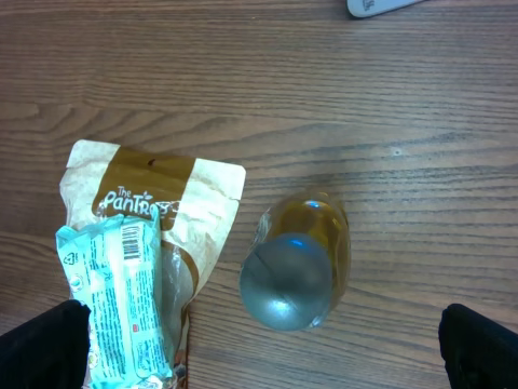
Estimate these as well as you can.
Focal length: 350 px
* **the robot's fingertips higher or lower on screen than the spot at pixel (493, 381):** higher
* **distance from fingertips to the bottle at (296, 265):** 2.3 centimeters
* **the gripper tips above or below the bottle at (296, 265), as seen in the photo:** below
